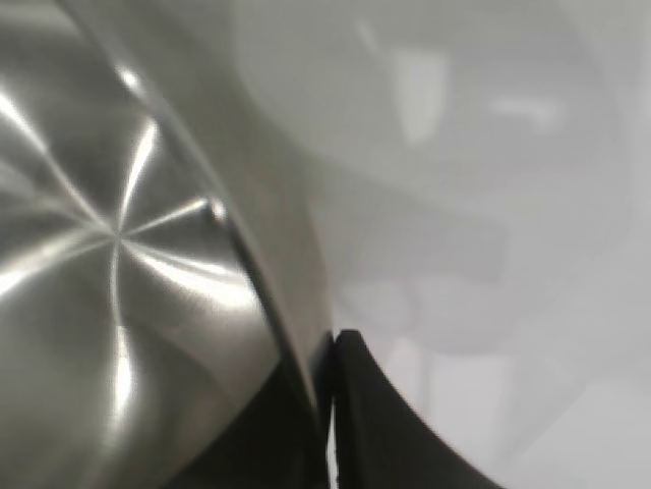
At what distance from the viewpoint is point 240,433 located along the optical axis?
0.260 ft

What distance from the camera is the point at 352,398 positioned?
0.09 meters

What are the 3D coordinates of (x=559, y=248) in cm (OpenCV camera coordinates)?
(7.3, 0.5, 16.7)

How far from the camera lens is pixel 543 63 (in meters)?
0.15

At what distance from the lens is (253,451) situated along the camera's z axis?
74 mm

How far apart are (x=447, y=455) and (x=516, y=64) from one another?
0.12 meters

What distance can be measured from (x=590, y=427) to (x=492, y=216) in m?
0.08

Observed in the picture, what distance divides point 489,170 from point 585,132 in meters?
0.03

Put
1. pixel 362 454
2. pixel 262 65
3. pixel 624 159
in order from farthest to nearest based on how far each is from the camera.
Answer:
pixel 262 65
pixel 624 159
pixel 362 454

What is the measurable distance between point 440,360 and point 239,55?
0.425 ft

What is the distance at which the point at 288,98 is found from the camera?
180 millimetres

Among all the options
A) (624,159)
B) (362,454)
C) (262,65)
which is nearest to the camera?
(362,454)

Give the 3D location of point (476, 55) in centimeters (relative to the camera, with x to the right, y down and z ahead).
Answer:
(4.5, -5.4, 15.9)

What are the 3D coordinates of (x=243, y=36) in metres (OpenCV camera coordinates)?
(-0.029, -0.066, 0.176)

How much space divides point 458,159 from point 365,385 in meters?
0.10

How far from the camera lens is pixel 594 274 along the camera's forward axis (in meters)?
0.17

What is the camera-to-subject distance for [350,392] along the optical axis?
0.302ft

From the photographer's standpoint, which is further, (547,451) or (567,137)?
(547,451)

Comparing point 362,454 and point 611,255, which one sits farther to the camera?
point 611,255

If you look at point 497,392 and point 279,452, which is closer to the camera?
point 279,452

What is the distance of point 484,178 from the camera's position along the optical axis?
169 millimetres

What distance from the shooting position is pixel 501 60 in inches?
6.19
